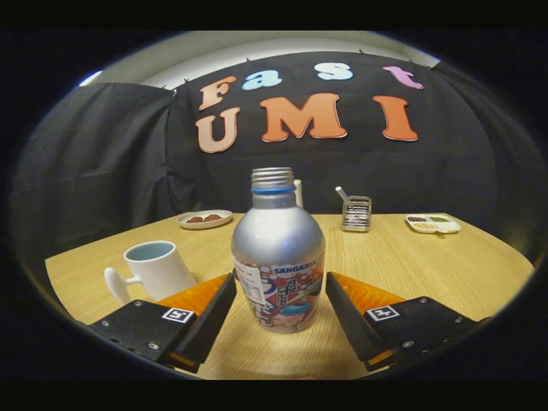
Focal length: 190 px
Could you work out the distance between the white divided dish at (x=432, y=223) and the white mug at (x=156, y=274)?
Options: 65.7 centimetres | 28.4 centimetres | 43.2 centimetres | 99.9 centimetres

65.7 centimetres

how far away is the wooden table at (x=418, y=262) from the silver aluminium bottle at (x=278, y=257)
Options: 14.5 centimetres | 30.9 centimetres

30.9 centimetres

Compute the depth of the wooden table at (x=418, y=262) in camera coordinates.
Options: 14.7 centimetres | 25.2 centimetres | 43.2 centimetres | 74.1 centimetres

25.2 centimetres

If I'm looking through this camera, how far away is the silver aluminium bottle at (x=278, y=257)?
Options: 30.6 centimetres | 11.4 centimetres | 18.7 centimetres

11.4 centimetres

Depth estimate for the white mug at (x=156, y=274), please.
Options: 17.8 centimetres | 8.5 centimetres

17.8 centimetres

